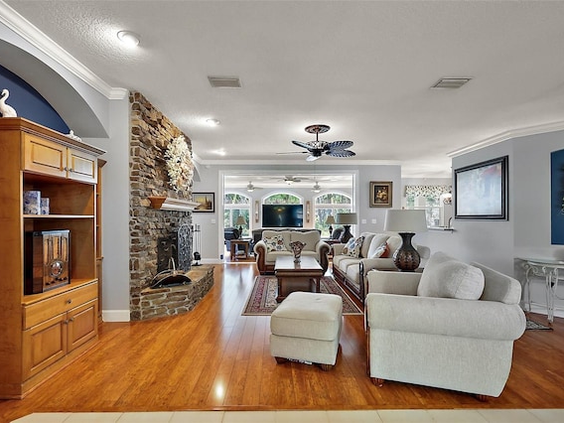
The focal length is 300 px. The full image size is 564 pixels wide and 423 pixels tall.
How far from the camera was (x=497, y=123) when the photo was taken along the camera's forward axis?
4531 mm

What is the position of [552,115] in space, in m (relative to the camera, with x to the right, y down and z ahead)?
(3.71, -1.31, 4.12)

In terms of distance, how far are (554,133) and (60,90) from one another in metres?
6.41

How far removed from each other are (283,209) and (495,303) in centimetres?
1113

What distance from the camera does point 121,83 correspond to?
3.39 m

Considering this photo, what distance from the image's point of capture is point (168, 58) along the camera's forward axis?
2.75 m

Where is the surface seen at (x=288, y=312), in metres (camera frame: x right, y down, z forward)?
(0.05, 0.87, 2.58)

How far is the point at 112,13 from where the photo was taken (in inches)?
84.3

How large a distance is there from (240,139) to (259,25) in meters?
3.49

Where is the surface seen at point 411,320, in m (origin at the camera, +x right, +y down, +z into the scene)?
(0.94, 0.79, 2.16)

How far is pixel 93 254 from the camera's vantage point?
299 centimetres

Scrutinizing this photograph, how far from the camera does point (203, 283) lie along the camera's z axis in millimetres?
4725

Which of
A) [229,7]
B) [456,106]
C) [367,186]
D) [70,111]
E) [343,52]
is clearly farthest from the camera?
[367,186]

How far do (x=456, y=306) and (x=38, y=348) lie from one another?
3147 mm

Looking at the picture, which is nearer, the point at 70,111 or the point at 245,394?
the point at 245,394

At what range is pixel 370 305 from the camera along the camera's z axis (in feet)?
7.37

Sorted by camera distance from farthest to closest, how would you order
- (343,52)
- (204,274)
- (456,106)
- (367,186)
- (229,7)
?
(367,186), (204,274), (456,106), (343,52), (229,7)

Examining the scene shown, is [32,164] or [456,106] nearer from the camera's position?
[32,164]

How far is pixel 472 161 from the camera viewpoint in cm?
586

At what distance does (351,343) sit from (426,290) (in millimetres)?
1038

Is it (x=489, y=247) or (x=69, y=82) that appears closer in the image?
(x=69, y=82)

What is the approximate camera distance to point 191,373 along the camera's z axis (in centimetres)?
245

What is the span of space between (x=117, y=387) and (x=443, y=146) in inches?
257
